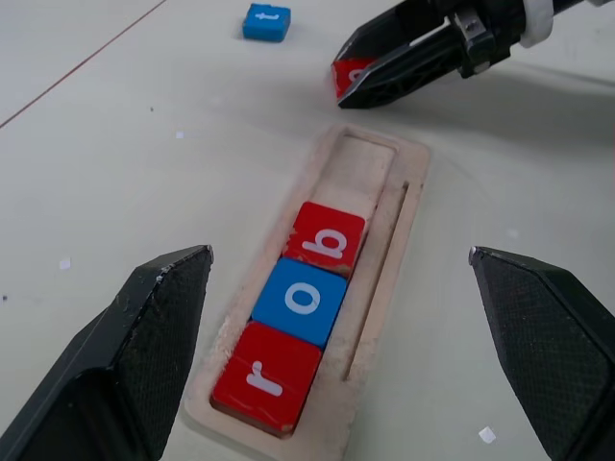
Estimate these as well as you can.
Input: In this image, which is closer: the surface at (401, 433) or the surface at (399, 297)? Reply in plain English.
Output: When the surface at (401, 433) and the surface at (399, 297) are compared by distance to the camera, the closer is the surface at (401, 433).
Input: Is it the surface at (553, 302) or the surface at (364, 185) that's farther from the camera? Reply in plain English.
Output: Of the two, the surface at (553, 302) and the surface at (364, 185), the farther is the surface at (364, 185).
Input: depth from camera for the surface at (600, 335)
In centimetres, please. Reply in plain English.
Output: Measured from the camera, the surface at (600, 335) is 6.0 cm away.
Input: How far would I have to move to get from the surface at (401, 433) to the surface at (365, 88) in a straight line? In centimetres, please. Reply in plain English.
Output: As the crow flies, the surface at (401, 433) to the surface at (365, 88) is 17.9 cm.
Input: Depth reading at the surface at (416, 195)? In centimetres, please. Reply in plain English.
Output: Along the camera's viewing axis, the surface at (416, 195) is 19.7 cm out.
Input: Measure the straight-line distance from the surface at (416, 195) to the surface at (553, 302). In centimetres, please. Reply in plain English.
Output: The Euclidean distance from the surface at (416, 195) to the surface at (553, 302) measures 13.3 cm.
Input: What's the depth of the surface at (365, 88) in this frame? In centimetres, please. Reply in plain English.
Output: From the look of it, the surface at (365, 88) is 22.1 cm from the camera.
